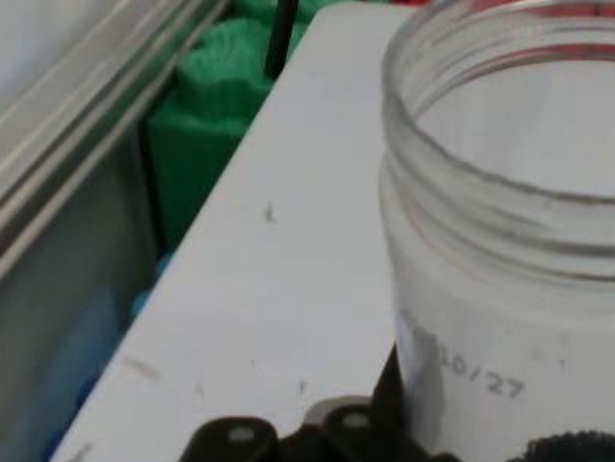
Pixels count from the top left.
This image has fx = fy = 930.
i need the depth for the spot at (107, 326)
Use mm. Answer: 929 mm
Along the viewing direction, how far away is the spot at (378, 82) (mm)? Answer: 646 mm
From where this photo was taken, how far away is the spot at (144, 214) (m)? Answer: 0.983 m
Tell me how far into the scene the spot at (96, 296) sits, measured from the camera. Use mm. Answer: 903 mm
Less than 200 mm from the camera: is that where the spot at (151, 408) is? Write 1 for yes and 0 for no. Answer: 0
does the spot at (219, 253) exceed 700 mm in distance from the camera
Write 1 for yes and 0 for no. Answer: 0
